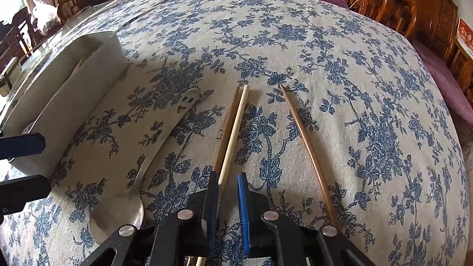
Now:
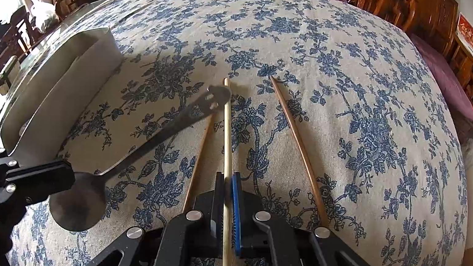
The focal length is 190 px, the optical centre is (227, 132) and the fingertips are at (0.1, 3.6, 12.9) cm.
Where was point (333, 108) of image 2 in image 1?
[342, 117]
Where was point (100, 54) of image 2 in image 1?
[105, 58]
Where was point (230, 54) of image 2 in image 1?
[239, 62]
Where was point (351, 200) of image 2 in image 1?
[361, 208]
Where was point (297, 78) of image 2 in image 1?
[306, 86]
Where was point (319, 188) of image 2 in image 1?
[330, 196]
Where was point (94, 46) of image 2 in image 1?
[99, 50]
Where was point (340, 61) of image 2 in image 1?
[346, 69]
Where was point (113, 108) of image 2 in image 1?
[119, 114]
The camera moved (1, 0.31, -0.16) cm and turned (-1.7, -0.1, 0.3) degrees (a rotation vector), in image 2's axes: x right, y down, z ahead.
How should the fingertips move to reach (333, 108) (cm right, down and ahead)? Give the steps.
Match in image 1: (342, 117)
Lens distortion: too large to triangulate
Estimated depth: about 16.3 cm
Right of the camera: about 10.3 cm
Down from the camera: about -2.3 cm
From the fingertips = (right, down, depth) - fingertips = (10.3, -2.3, 16.3) - (0.1, 3.6, 12.9) = (10.2, -5.9, 3.4) cm
If I closed now, would that point be between the fingertips? no
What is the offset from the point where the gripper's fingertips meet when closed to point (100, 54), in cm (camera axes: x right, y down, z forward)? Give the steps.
Match in image 1: (105, 58)
Lens distortion: too large to triangulate
Estimated depth: about 17.8 cm
Right of the camera: about -15.5 cm
Down from the camera: about -9.5 cm
From the fingertips = (right, down, depth) - fingertips = (-15.5, -9.5, 17.8) - (0.1, 3.6, 12.9) = (-15.6, -13.1, 4.9) cm
If I closed now, would that point be between the fingertips? no
